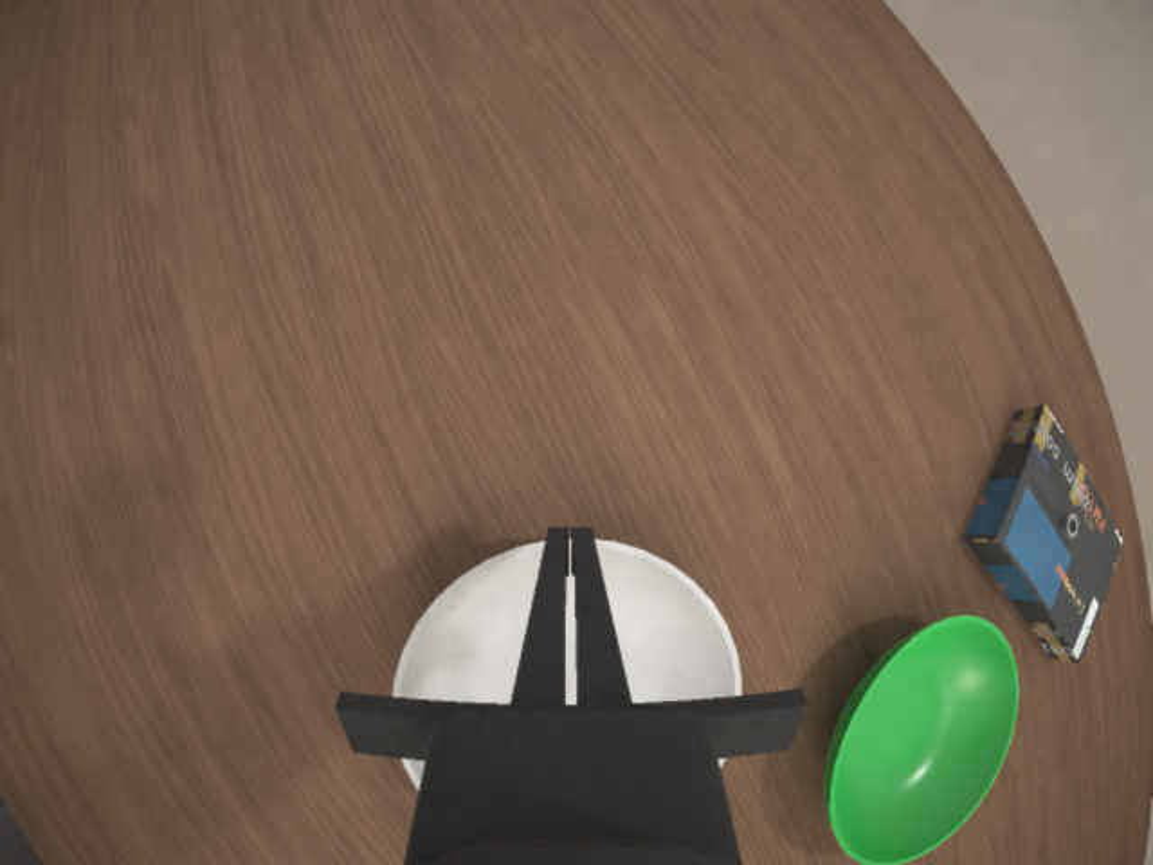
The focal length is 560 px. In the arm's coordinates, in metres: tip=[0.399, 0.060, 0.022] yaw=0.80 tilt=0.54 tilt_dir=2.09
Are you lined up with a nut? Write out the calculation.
Nut: at (1067, 525)
Where the gripper would land: (544, 529)
Gap right in the picture ≈ 0.346 m
Gap up in the picture ≈ -0.018 m
Picture right, in the arm's axes = (cos(yaw), sin(yaw)) = (cos(0.80), sin(0.80)) = (0.697, 0.717)
Picture up, in the arm's axes = (-sin(yaw), cos(yaw)) = (-0.717, 0.697)
Move = gap right * picture right + gap up * picture up = 0.346 * (0.697, 0.717) + (-0.018) * (-0.717, 0.697) = (0.254, 0.236) m
Target = tip + move = (0.399, 0.060) + (0.254, 0.236) = (0.653, 0.296) m
Length of the move = sqrt(0.254^2 + 0.236^2) = 0.347 m
Lined up (within 0.02 m)? 0.347 >= 0.02, so no
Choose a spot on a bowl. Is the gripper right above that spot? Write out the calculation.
Bowl: at (921, 741)
Where the gripper would land: (544, 529)
Gap right in the picture ≈ 0.234 m
Gap up in the picture ≈ -0.149 m
Picture right, in the arm's axes = (cos(yaw), sin(yaw)) = (cos(0.80), sin(0.80)) = (0.697, 0.717)
Picture up, in the arm's axes = (-sin(yaw), cos(yaw)) = (-0.717, 0.697)
Move = gap right * picture right + gap up * picture up = 0.234 * (0.697, 0.717) + (-0.149) * (-0.717, 0.697) = (0.270, 0.064) m
Target = tip + move = (0.399, 0.060) + (0.270, 0.064) = (0.669, 0.124) m
Length of the move = sqrt(0.270^2 + 0.064^2) = 0.277 m
Lined up (within 0.02 m)? 0.277 >= 0.02, so no
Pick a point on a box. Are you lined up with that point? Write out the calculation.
Box: at (1033, 541)
Where the gripper would land: (544, 529)
Gap right in the picture ≈ 0.311 m
Gap up in the picture ≈ -0.026 m
Picture right, in the arm's axes = (cos(yaw), sin(yaw)) = (cos(0.80), sin(0.80)) = (0.697, 0.717)
Picture up, in the arm's axes = (-sin(yaw), cos(yaw)) = (-0.717, 0.697)
Move = gap right * picture right + gap up * picture up = 0.311 * (0.697, 0.717) + (-0.026) * (-0.717, 0.697) = (0.235, 0.205) m
Target = tip + move = (0.399, 0.060) + (0.235, 0.205) = (0.634, 0.265) m
Length of the move = sqrt(0.235^2 + 0.205^2) = 0.312 m
Lined up (within 0.02 m)? 0.312 >= 0.02, so no
